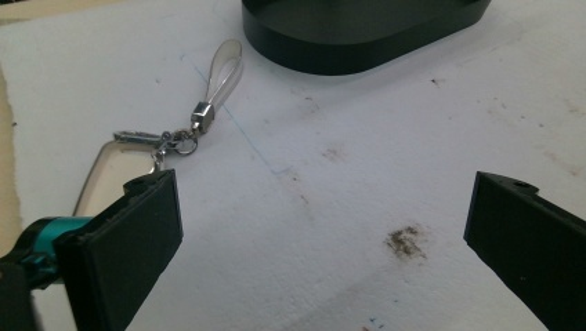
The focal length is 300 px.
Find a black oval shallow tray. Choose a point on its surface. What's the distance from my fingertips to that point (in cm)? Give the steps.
Where the fingertips would meet: at (318, 185), depth: about 11.4 cm
Black oval shallow tray: at (332, 48), depth: about 23.4 cm
Forward = object depth - fingertip depth = 23.4 - 11.4 = 12.0 cm
Right of the fingertips: about 2.1 cm
Down from the fingertips: about -9.9 cm
Straight-line distance = sqrt(forward^2 + right^2 + down^2) = sqrt(12.0^2 + 2.1^2 + (-9.9)^2) = 15.7 cm
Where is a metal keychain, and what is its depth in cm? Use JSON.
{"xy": [133, 142], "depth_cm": 18.5}
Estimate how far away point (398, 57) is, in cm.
27.9
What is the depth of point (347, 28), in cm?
29.9
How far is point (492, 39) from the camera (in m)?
0.311
